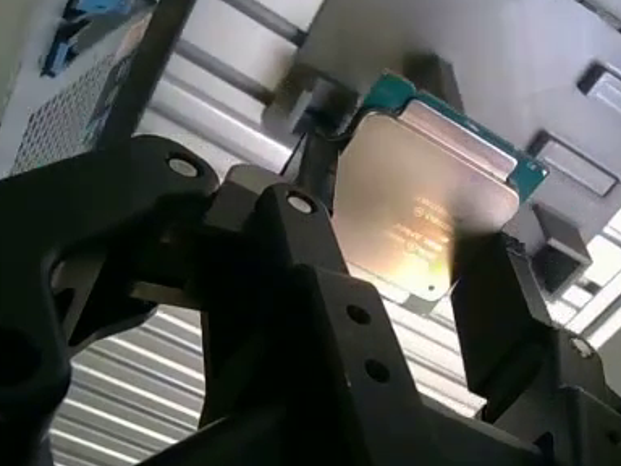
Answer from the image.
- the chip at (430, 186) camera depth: 133mm.
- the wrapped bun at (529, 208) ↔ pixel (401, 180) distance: Not in frame.
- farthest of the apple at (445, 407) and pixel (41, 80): Not found.
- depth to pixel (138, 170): 104mm.
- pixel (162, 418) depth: 524mm.
